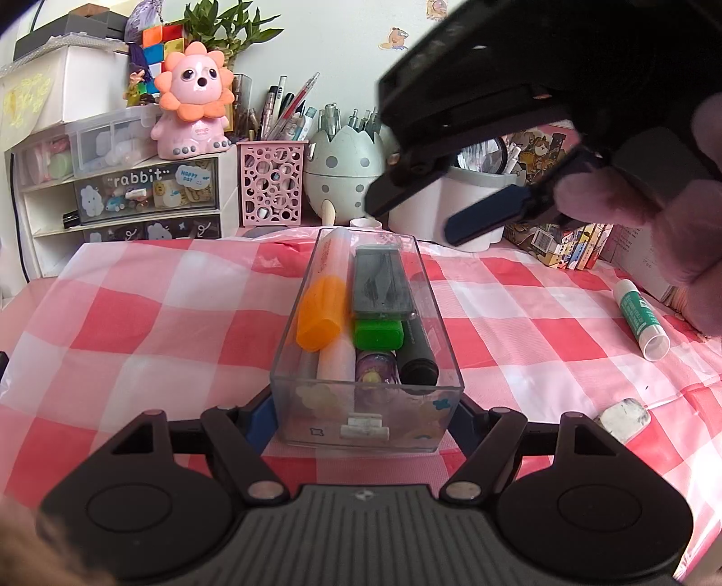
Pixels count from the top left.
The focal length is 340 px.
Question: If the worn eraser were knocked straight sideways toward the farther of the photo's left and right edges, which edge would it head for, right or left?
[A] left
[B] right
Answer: A

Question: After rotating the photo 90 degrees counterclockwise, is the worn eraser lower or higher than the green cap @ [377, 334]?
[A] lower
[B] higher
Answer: B

